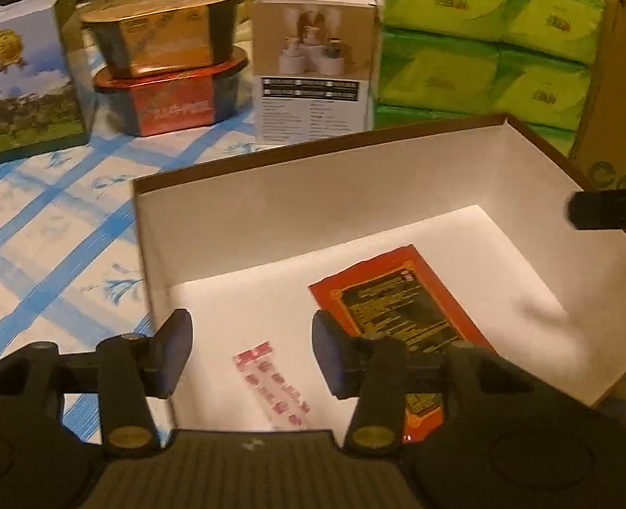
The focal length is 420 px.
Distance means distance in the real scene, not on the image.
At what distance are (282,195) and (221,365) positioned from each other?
0.14 metres

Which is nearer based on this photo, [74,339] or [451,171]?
[74,339]

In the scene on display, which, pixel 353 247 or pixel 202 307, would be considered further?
pixel 353 247

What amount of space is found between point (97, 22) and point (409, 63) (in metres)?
0.35

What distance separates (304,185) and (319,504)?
0.904 ft

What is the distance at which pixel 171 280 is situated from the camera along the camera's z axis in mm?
329

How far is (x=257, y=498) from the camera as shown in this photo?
4.9cm

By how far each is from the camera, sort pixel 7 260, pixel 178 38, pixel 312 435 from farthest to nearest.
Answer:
pixel 178 38, pixel 7 260, pixel 312 435

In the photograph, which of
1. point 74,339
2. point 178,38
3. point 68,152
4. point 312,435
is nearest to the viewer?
point 312,435

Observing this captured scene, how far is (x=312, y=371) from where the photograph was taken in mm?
296

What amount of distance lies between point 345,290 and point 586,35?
0.39 metres

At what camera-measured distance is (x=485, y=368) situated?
3.43 inches

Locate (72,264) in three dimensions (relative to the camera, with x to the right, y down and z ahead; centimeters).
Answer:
(-22.4, 1.3, 34.3)

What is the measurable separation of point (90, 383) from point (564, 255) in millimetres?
378

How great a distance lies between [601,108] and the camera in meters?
0.38

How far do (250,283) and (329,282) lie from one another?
6.7 cm

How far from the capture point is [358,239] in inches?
15.19

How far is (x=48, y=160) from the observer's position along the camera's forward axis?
452 millimetres

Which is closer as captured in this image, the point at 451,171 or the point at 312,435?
the point at 312,435

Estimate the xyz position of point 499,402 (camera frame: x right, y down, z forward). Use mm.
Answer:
(36, 28, 69)

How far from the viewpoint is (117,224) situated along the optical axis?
385 millimetres

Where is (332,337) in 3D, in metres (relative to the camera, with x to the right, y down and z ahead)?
(0.006, 0.024, 0.118)

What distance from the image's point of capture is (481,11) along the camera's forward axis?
33.8 centimetres
